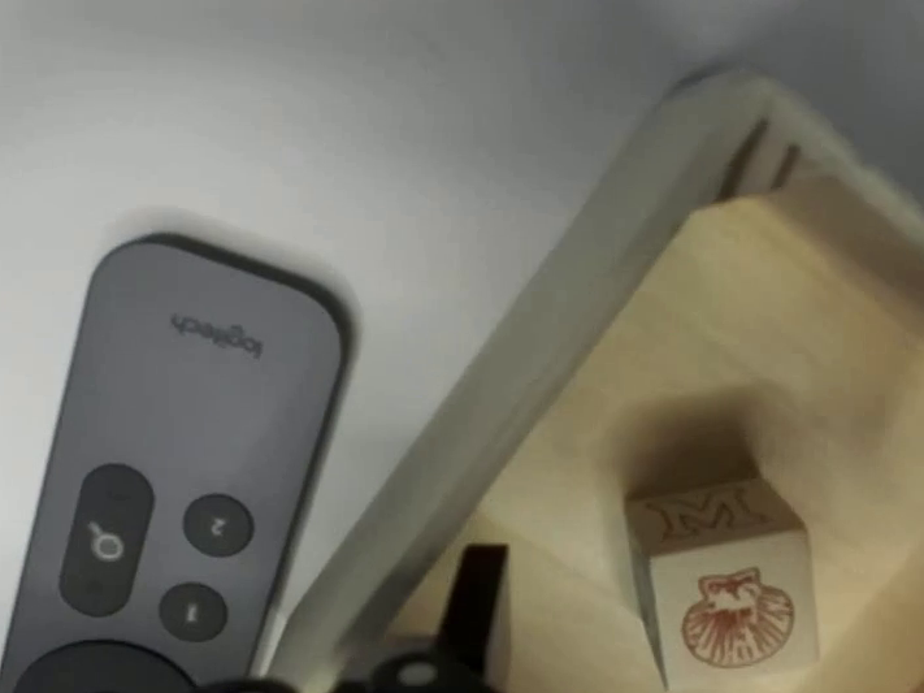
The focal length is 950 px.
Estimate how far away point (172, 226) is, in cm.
17.3
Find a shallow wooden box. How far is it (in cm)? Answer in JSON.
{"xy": [755, 326], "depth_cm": 19.2}
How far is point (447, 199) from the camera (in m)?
0.18
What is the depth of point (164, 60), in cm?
16.4
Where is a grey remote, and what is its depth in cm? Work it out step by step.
Location: (205, 362)
Endpoints: (32, 539), (273, 596)
Apparent size = sqrt((273 - 32)^2 + (596 - 539)^2) = 248 px
True size ≈ 4.6 cm
Distance from the camera = focal length * true size / apparent size = 950 * 4.6 / 248 = 17.6 cm
